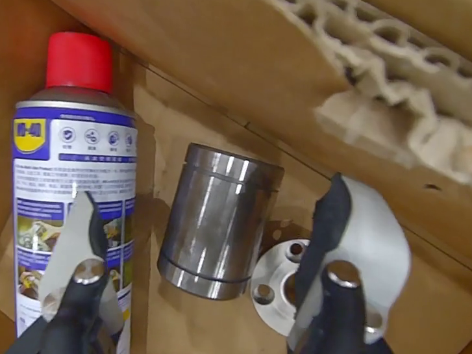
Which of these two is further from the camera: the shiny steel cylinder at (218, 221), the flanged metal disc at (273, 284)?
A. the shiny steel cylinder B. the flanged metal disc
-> B.
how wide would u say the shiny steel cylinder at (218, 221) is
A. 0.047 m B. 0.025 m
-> A.
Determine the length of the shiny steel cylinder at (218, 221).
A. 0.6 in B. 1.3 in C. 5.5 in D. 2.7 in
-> D.
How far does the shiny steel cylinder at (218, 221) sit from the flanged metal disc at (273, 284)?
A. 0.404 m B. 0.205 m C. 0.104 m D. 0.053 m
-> D.
